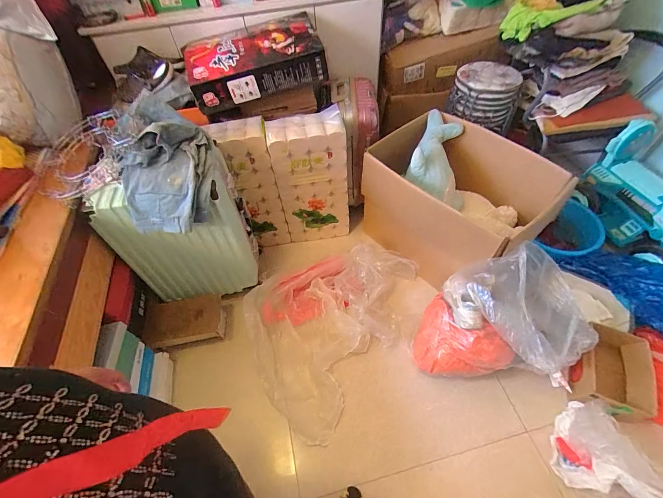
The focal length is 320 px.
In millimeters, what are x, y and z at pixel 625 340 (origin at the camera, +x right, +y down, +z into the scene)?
(1086, 339, 1171)

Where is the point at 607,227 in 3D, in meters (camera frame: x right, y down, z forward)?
(1.281, -0.100, 1.469)

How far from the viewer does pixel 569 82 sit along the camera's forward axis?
1.404m

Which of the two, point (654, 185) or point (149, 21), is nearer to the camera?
point (149, 21)

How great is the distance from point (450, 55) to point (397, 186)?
0.681 meters

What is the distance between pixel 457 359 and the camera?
1.093 m

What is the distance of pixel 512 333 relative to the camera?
37.92 inches

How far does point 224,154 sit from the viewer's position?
48.18 inches

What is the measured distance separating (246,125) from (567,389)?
4.995 ft

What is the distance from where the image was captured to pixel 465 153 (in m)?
1.460

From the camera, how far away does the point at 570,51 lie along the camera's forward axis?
124.1 cm

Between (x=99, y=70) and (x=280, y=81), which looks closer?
(x=280, y=81)

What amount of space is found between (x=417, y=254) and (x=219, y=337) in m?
1.007

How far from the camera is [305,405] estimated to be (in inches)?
46.09

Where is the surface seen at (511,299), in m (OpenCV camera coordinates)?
(0.580, 0.163, 1.019)

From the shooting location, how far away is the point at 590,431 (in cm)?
96.1

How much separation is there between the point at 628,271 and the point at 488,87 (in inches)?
36.58

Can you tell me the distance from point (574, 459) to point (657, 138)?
1.486 metres

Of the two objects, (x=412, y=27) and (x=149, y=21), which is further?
(x=412, y=27)

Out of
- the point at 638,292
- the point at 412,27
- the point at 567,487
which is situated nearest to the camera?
the point at 567,487

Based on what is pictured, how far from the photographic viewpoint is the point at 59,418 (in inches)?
8.38

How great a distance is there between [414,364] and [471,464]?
35.3 cm

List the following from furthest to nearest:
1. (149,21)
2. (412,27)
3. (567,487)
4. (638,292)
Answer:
(412,27) → (638,292) → (149,21) → (567,487)
